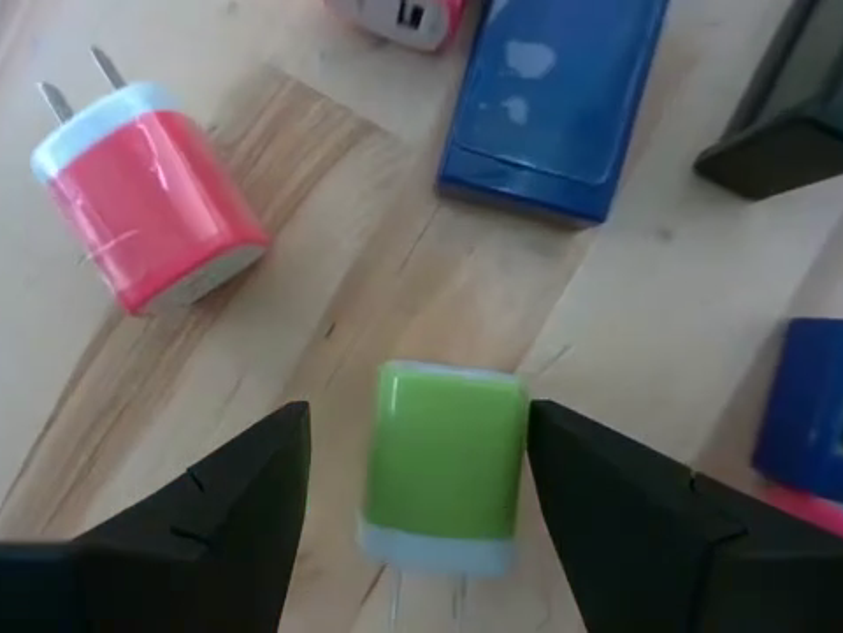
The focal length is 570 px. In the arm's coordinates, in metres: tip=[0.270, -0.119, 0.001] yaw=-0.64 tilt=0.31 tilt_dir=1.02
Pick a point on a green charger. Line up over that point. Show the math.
Green charger: at (446, 461)
Going straight down, the gripper lands at: (424, 421)
Error right in the picture ~ 0.003 m
Error up in the picture ~ -0.004 m
Picture right, in the arm's axes = (cos(yaw), sin(yaw)) = (cos(-0.64), sin(-0.64)) = (0.802, -0.597)
Picture up, in the arm's axes = (-sin(yaw), cos(yaw)) = (0.597, 0.802)
Move = error right * picture right + error up * picture up = 0.003 * (0.802, -0.597) + (-0.004) * (0.597, 0.802) = (0.000, -0.005) m
Target = tip + move = (0.270, -0.119) + (0.000, -0.005) = (0.270, -0.124) m
Length of the move = sqrt(0.000**2 + (-0.005)**2) = 0.005 m
Lined up before moving (within 0.02 m)? 0.005 < 0.02, so yes
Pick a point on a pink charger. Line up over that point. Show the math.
Pink charger: at (148, 196)
Going straight down, the gripper lands at: (424, 421)
Error right in the picture ~ -0.047 m
Error up in the picture ~ 0.041 m
Picture right, in the arm's axes = (cos(yaw), sin(yaw)) = (cos(-0.64), sin(-0.64)) = (0.802, -0.597)
Picture up, in the arm's axes = (-sin(yaw), cos(yaw)) = (0.597, 0.802)
Move = error right * picture right + error up * picture up = -0.047 * (0.802, -0.597) + 0.041 * (0.597, 0.802) = (-0.013, 0.061) m
Target = tip + move = (0.270, -0.119) + (-0.013, 0.061) = (0.257, -0.058) m
Length of the move = sqrt((-0.013)**2 + 0.061**2) = 0.062 m
Lined up before moving (within 0.02 m)? 0.062 >= 0.02, so no
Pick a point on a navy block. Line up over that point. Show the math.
Navy block: at (564, 95)
Going straight down, the gripper lands at: (424, 421)
Error right in the picture ~ 0.026 m
Error up in the picture ~ 0.061 m
Picture right, in the arm's axes = (cos(yaw), sin(yaw)) = (cos(-0.64), sin(-0.64)) = (0.802, -0.597)
Picture up, in the arm's axes = (-sin(yaw), cos(yaw)) = (0.597, 0.802)
Move = error right * picture right + error up * picture up = 0.026 * (0.802, -0.597) + 0.061 * (0.597, 0.802) = (0.057, 0.033) m
Target = tip + move = (0.270, -0.119) + (0.057, 0.033) = (0.327, -0.086) m
Length of the move = sqrt(0.057**2 + 0.033**2) = 0.066 m
Lined up before moving (within 0.02 m)? 0.066 >= 0.02, so no
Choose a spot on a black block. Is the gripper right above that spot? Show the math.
Black block: at (815, 95)
Going straight down, the gripper lands at: (424, 421)
Error right in the picture ~ 0.064 m
Error up in the picture ~ 0.056 m
Picture right, in the arm's axes = (cos(yaw), sin(yaw)) = (cos(-0.64), sin(-0.64)) = (0.802, -0.597)
Picture up, in the arm's axes = (-sin(yaw), cos(yaw)) = (0.597, 0.802)
Move = error right * picture right + error up * picture up = 0.064 * (0.802, -0.597) + 0.056 * (0.597, 0.802) = (0.085, 0.007) m
Target = tip + move = (0.270, -0.119) + (0.085, 0.007) = (0.355, -0.112) m
Length of the move = sqrt(0.085**2 + 0.007**2) = 0.085 m
Lined up (within 0.02 m)? 0.085 >= 0.02, so no
